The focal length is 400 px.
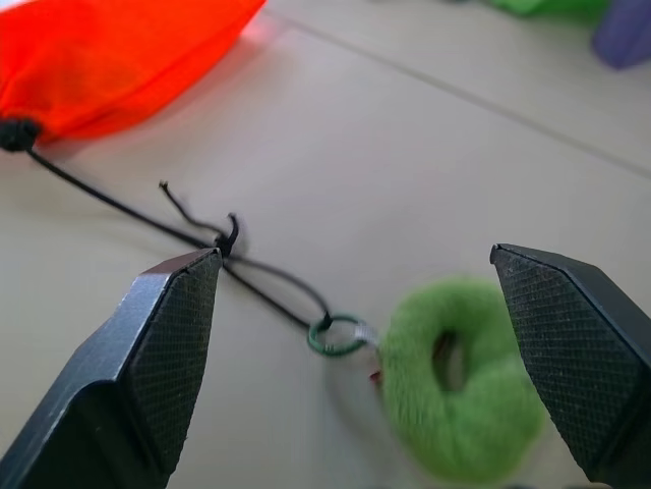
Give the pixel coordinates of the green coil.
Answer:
(463, 389)

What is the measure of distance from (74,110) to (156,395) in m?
0.20

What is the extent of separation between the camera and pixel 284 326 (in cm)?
16.0

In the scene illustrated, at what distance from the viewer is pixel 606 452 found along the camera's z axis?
0.208 ft

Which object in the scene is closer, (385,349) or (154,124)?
(385,349)

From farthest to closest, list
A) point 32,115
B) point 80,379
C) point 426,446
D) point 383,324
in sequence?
point 32,115
point 383,324
point 426,446
point 80,379

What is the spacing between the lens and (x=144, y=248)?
7.16 inches

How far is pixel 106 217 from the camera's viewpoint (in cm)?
19.4

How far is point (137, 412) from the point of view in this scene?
60 millimetres

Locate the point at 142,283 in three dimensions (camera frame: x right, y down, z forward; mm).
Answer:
(-33, 7, 74)

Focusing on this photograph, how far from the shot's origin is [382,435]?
5.43 inches

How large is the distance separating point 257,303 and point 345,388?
49 millimetres

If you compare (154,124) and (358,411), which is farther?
(154,124)

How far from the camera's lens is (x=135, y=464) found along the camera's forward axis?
6.3 cm

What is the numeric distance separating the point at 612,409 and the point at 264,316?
0.398 feet

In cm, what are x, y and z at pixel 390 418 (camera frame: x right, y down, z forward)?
(2.4, 6.0, 13.7)

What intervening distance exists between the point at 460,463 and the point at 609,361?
7.6cm

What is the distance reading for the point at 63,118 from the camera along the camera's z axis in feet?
0.68
